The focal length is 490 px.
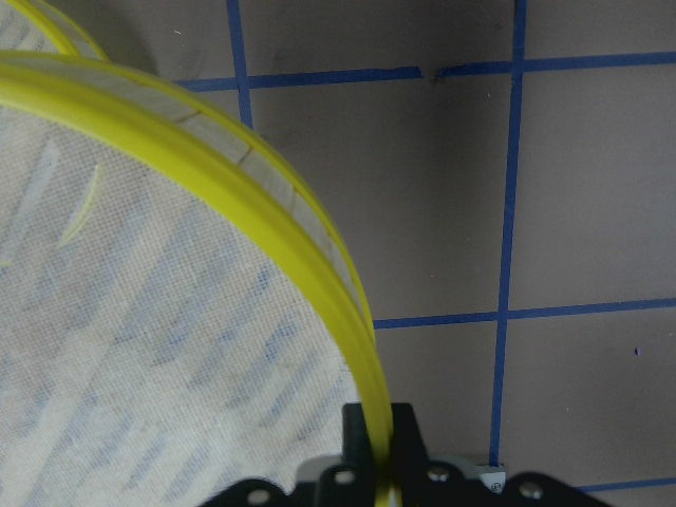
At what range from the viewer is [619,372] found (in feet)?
1.724

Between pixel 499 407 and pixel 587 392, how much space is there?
98 mm

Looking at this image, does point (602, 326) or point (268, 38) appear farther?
point (602, 326)

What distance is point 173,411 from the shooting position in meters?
0.169

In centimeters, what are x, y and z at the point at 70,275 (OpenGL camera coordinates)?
(-8.4, -0.8, -14.9)

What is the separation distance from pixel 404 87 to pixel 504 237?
0.561 ft

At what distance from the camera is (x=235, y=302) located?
158mm

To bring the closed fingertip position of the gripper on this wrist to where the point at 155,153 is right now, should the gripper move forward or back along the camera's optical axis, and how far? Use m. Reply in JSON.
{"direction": "back", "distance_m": 0.056}

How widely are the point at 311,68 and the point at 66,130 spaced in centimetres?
30.8

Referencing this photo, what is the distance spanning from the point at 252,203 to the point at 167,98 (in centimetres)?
4.1

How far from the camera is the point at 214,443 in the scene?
0.174m

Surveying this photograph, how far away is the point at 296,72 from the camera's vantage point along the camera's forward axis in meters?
0.412

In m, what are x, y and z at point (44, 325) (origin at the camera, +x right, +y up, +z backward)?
(-0.094, -0.024, -0.153)

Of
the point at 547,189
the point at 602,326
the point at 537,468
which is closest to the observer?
the point at 547,189

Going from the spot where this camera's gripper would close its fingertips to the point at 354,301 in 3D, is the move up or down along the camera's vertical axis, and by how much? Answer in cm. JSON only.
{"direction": "up", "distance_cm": 4.6}

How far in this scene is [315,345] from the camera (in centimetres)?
16.1

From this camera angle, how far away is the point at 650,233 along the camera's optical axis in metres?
0.474

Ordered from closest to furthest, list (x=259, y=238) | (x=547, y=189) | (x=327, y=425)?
(x=259, y=238)
(x=327, y=425)
(x=547, y=189)

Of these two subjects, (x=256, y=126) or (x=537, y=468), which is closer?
(x=256, y=126)

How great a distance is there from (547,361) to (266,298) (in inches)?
17.53

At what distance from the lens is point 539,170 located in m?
0.449

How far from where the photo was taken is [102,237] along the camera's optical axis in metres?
0.146

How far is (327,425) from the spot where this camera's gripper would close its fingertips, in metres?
0.019

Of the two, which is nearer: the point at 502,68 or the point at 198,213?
the point at 198,213

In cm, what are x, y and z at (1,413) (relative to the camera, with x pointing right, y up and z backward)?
(-11.4, -5.4, -16.1)

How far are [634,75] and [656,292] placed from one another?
0.217 metres

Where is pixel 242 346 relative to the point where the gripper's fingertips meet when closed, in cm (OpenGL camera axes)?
(-4.5, 2.8, -0.4)
